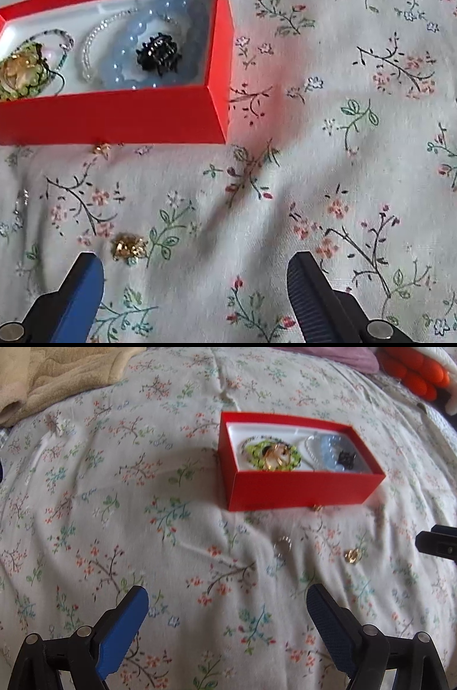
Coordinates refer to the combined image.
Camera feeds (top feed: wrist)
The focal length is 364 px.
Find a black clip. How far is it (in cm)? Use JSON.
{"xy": [159, 53], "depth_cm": 19.0}
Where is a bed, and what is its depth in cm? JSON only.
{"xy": [444, 123], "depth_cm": 17.4}
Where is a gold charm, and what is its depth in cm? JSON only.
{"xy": [129, 247], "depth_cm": 20.0}
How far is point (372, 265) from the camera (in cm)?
16.0
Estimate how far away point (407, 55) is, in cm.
19.7
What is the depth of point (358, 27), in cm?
21.2
